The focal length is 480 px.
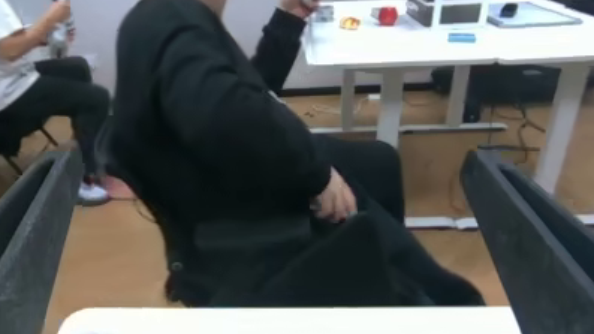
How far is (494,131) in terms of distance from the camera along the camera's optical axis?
2.85m

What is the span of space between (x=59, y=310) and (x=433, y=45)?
1591mm

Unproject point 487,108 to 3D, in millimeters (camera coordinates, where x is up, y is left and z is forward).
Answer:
(355, -1146, 3154)

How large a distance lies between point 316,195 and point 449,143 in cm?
198.3

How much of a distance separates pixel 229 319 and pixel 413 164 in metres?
2.02

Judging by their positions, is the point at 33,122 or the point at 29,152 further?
the point at 29,152

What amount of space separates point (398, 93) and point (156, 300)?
3.641 feet

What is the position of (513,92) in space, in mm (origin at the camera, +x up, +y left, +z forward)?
(454, -1304, 3162)

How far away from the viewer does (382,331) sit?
1.947 feet

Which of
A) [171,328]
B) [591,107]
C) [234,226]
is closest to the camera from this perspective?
[171,328]

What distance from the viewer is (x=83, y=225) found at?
6.630ft

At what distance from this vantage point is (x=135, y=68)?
0.83 meters

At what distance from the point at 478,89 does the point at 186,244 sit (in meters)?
2.53

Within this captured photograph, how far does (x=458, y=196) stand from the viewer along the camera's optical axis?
7.324ft

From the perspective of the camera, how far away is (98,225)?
79.63 inches

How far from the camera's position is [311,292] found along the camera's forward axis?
841mm

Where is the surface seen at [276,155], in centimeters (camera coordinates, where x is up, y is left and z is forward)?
(1.9, 3.7, 79.2)

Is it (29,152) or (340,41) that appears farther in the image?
(29,152)

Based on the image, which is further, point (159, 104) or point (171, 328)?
point (159, 104)

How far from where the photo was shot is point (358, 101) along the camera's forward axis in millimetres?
3331

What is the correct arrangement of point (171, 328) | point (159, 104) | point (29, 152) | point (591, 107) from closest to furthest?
point (171, 328) → point (159, 104) → point (29, 152) → point (591, 107)

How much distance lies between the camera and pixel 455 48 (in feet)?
5.59

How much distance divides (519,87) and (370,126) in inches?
36.89
